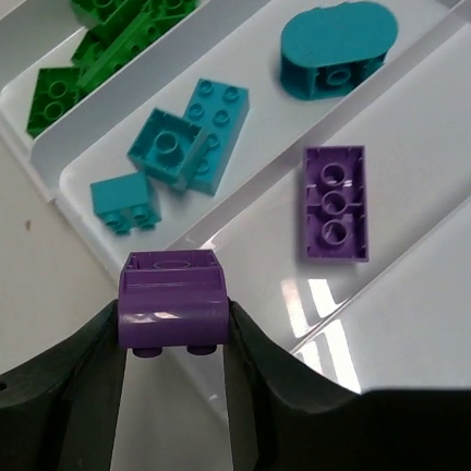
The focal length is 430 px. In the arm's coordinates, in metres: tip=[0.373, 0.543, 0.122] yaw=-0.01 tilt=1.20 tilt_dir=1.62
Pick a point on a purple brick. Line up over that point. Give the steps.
Purple brick: at (336, 178)
Going straight down, the gripper lands at: (176, 311)
Gap right in the image ≈ 0.072 m
Gap up in the image ≈ 0.085 m
Image right, in the arm's axes = (cos(yaw), sin(yaw)) = (cos(-0.01), sin(-0.01)) = (1.000, -0.010)
Image up, in the arm's axes = (-sin(yaw), cos(yaw)) = (0.010, 1.000)
Move = gap right × image right + gap up × image up = 0.072 × (1.000, -0.010) + 0.085 × (0.010, 1.000) = (0.073, 0.084) m
New position = tip + move = (0.373, 0.543) + (0.073, 0.084) = (0.446, 0.627) m
Length of the move = √(0.073² + 0.084²) = 0.111 m
Lined up before moving (within 0.02 m)? 0.111 ≥ 0.02, so no
